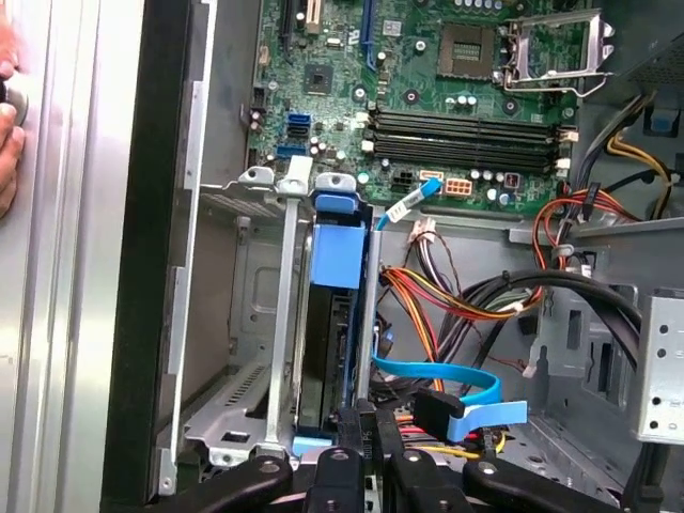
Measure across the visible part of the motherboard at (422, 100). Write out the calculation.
True size ≈ 24.1 cm
Edge pixels: (254, 91), (575, 109)
Size in pixels = √((575 − 254)² + (109 − 91)²) = 322 px
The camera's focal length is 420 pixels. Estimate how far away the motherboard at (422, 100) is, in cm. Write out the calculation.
Depth = focal length × true size ÷ size in pixels = 420 × 24.1 ÷ 322 = 31.4 cm
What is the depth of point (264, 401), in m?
0.246
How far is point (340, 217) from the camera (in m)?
0.185
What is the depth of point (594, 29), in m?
0.292
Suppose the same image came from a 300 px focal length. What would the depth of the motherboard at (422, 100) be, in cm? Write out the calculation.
Depth = focal length × true size ÷ size in pixels = 300 × 24.1 ÷ 322 = 22.5 cm
